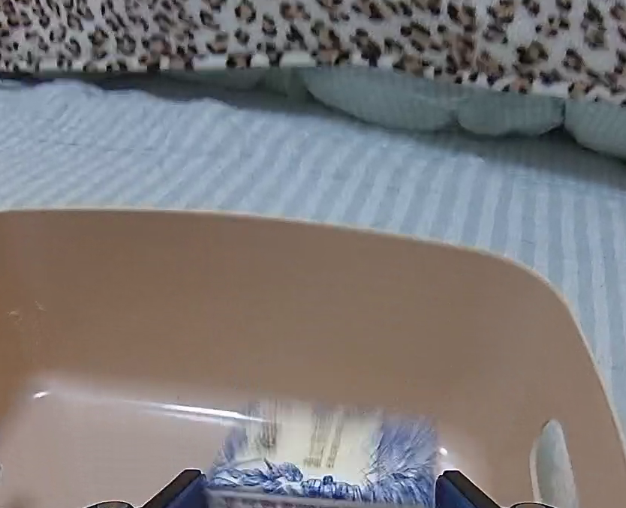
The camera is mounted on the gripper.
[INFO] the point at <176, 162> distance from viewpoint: 51.5 cm
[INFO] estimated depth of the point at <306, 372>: 27.7 cm
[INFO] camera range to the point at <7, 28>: 63.7 cm
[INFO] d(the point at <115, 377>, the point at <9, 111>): 49.5 cm
